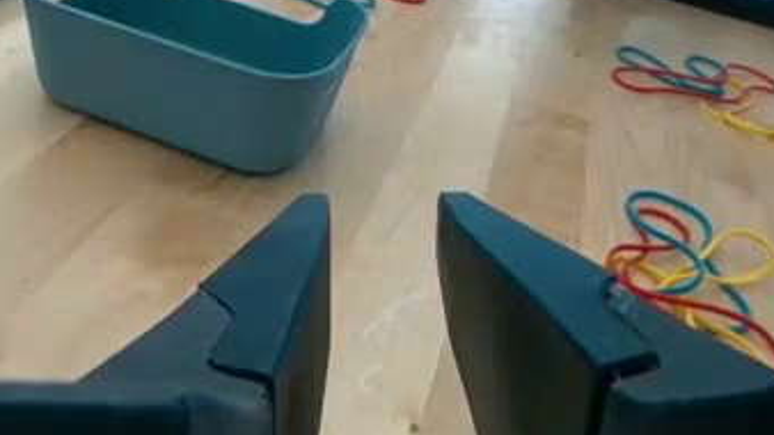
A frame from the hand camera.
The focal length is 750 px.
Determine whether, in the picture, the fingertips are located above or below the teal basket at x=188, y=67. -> Below.
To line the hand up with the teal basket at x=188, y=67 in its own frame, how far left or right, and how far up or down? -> Left: 6.3 cm and down: 3.3 cm.
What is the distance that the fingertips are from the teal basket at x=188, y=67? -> About 21.2 cm.
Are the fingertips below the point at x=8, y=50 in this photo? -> Yes.
